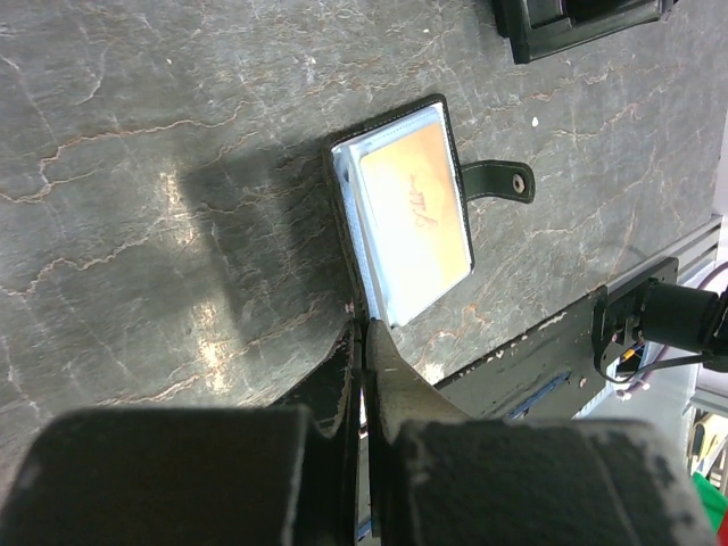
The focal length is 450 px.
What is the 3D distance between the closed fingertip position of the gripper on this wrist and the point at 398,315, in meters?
0.066

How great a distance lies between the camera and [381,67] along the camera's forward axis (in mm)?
206

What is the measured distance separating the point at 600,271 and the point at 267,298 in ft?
1.096

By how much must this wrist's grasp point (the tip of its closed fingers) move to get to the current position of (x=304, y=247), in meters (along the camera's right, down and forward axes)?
(-0.027, -0.031, 0.048)

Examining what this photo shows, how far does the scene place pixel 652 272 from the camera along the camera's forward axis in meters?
0.478

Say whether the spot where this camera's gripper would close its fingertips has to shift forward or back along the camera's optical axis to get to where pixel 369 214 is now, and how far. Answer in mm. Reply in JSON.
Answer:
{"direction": "forward", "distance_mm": 48}

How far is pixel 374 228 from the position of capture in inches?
7.84

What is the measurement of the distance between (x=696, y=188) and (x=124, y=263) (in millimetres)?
642

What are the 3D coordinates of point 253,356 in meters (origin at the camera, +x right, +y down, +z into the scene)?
(-0.050, 0.035, 0.190)

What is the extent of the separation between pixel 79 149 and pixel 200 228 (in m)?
0.045

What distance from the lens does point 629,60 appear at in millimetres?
368

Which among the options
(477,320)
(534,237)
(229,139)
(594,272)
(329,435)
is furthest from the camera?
(594,272)

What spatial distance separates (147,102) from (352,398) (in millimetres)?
124

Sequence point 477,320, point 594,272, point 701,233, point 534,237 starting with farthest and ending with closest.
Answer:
point 701,233
point 594,272
point 534,237
point 477,320

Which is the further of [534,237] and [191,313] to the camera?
[534,237]

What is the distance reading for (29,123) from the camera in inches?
5.05

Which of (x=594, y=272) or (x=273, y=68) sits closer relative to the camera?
(x=273, y=68)

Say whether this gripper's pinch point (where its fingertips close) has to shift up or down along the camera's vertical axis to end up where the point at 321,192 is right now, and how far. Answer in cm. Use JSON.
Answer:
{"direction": "up", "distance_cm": 5.6}

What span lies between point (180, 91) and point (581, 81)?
0.290 m

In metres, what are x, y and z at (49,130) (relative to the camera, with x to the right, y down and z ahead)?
(-0.096, -0.043, 0.132)

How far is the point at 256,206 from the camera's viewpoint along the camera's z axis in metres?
0.179

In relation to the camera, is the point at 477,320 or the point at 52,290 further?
the point at 477,320

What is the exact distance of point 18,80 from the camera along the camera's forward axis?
12.5cm

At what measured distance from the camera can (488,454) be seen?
3.2 centimetres

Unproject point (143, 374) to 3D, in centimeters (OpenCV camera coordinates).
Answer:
(-8.3, 3.7, 16.2)

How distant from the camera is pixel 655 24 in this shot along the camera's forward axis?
388mm

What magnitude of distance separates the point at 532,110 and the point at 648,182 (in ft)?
0.760
